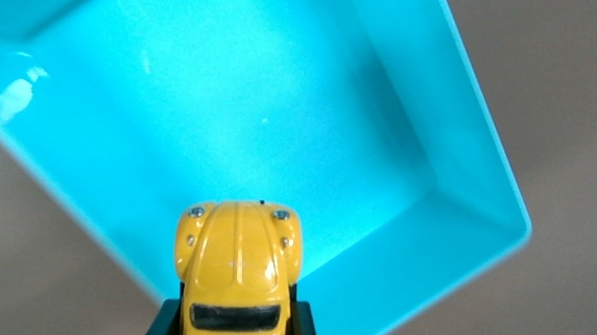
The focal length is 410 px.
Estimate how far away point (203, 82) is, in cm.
31.8
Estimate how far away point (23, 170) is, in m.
0.312
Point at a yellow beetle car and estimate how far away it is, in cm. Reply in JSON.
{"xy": [238, 248], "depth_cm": 14.0}
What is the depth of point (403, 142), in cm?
37.0
